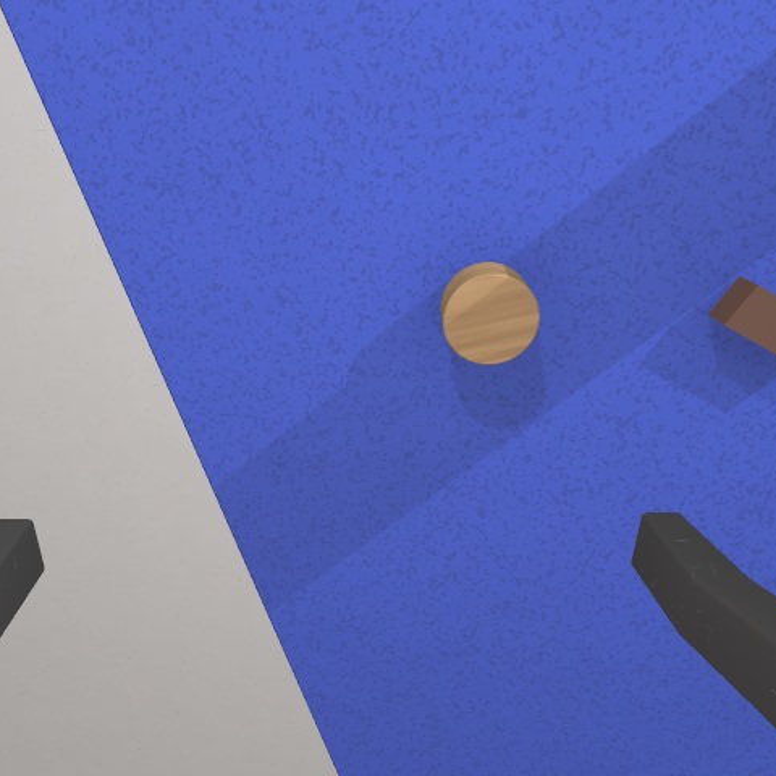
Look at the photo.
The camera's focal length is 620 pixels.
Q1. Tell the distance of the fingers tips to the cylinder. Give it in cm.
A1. roughly 17.6 cm

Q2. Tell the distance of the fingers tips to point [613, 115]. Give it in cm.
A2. roughly 22.6 cm

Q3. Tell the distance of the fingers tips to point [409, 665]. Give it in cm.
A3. roughly 31.0 cm

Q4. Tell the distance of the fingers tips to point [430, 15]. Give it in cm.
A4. roughly 22.3 cm

